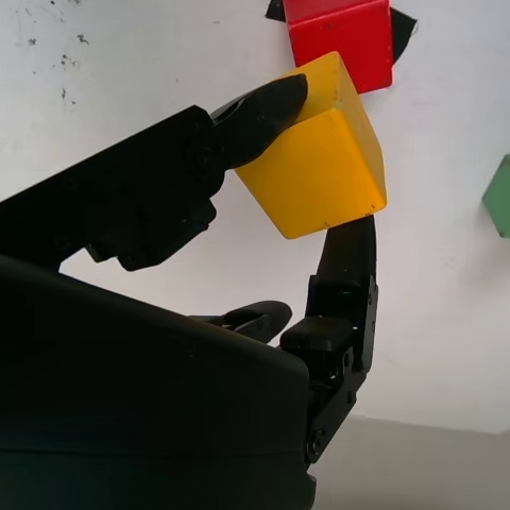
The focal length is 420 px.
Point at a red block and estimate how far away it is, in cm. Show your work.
Location: (350, 27)
Edges: (292, 46), (391, 46)
Apparent size = 391 − 292 = 99 px
Actual size ≈ 4.9 cm
Depth = focal length × actual size ÷ apparent size = 420 × 4.9 ÷ 99 = 20.8 cm
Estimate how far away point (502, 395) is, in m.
0.683
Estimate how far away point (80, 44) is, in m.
0.248
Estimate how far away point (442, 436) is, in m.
0.884
